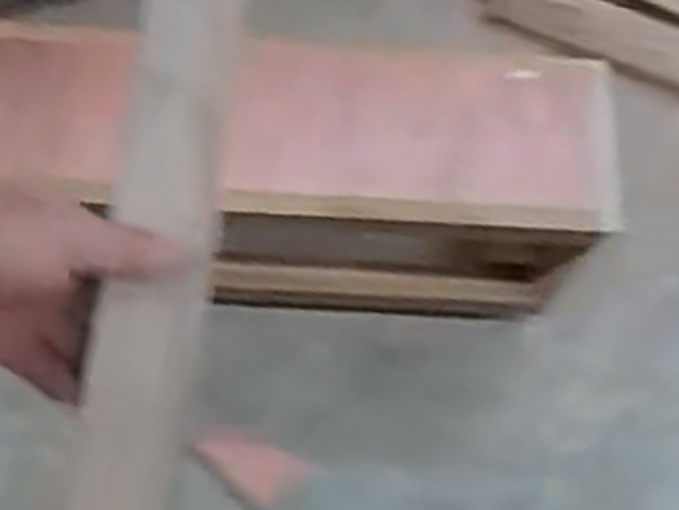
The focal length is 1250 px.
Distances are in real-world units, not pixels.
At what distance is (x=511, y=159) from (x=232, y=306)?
41.8 centimetres

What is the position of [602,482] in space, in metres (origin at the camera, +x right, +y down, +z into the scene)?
(0.296, 0.256, 1.437)

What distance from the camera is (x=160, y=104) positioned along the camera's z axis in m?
0.597

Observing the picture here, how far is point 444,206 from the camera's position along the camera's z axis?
3.962 ft

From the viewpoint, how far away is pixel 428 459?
143.0cm

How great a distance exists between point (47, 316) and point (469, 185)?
27.32 inches

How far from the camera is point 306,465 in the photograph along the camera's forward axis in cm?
141.7

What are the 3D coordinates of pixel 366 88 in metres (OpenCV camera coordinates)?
(0.025, -0.162, 1.210)

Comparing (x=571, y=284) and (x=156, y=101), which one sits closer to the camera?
(x=156, y=101)

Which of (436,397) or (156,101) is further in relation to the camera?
(436,397)

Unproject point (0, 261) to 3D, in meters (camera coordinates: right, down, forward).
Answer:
(-0.147, 0.003, 0.532)

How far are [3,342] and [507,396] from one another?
0.967 meters

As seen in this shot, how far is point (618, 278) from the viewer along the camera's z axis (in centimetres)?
152.1

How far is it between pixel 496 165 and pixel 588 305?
0.364 metres

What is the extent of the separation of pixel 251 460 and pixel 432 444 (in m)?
0.206

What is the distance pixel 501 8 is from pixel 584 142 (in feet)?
1.612

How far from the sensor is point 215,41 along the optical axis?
615mm

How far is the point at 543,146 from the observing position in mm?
1197

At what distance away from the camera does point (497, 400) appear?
1.455 meters

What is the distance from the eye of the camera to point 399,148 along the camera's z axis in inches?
47.29
